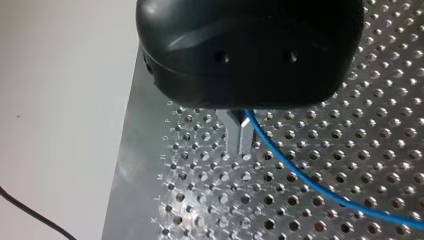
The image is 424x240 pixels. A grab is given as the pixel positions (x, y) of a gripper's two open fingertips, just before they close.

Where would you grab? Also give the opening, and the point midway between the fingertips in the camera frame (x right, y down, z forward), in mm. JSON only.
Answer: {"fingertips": [[15, 218], [31, 193]], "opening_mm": 27, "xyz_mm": [-197, 78, 312]}

